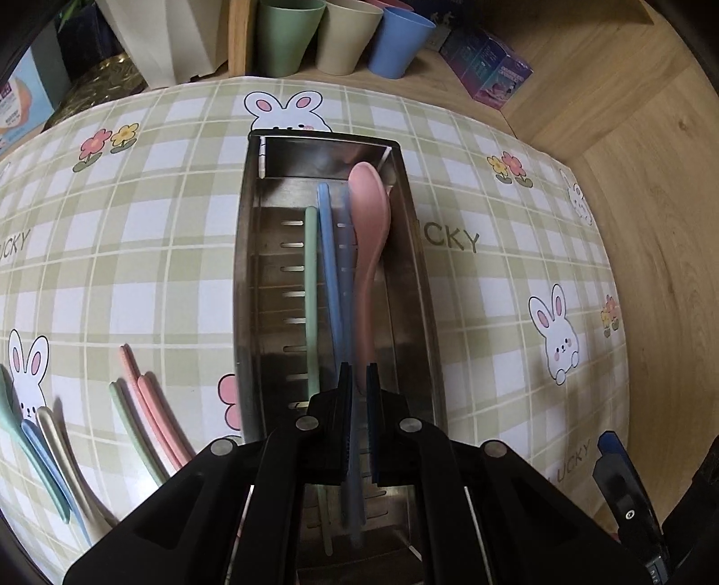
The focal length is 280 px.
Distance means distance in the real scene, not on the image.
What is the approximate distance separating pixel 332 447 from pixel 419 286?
0.299 ft

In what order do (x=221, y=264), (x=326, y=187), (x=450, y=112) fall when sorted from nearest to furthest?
(x=221, y=264) → (x=326, y=187) → (x=450, y=112)

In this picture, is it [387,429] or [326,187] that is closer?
[387,429]

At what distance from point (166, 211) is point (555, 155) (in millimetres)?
543

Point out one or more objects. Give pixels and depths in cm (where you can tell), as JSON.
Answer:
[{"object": "thin blue chopstick", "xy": [353, 495], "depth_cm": 12.9}, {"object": "green chopstick", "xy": [311, 270], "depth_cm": 16.5}, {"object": "long steel tray", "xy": [252, 270]}, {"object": "pink spoon", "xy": [370, 225], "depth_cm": 16.2}]

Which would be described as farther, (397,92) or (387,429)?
(397,92)

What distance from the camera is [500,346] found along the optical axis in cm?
19.3

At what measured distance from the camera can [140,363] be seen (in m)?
0.12

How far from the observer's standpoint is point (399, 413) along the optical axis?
0.290ft

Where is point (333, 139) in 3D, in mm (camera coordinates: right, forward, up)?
(-15, 152, 99)

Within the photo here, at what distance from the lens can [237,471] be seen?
0.06 m

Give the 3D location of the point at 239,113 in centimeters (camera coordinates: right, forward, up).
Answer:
(-10.3, 18.5, 16.1)

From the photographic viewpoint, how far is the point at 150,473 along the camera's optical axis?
4.12 inches

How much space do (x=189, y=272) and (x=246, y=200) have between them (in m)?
0.06

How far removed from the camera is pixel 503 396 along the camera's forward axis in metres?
0.18

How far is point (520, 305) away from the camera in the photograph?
0.21m

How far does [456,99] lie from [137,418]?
0.52m

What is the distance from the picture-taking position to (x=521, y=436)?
0.18 m
